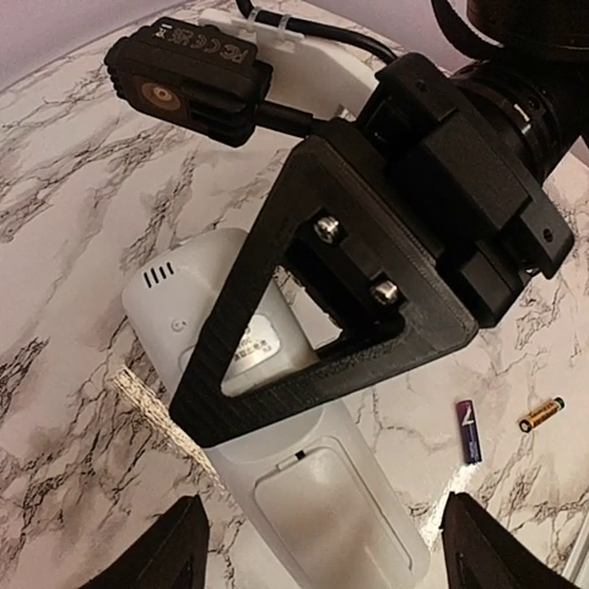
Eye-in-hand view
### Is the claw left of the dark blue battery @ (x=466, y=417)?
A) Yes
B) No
A

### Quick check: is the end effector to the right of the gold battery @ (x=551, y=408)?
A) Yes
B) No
B

